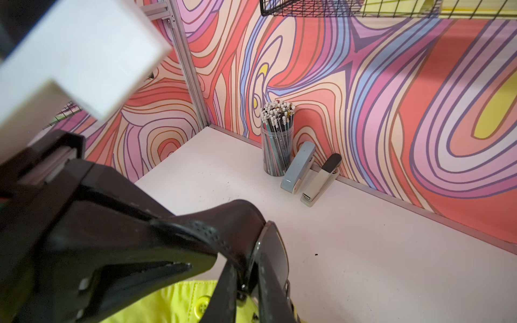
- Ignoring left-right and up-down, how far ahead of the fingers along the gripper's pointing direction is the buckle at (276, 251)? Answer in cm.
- 1.9 cm
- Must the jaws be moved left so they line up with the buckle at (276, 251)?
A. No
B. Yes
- A.
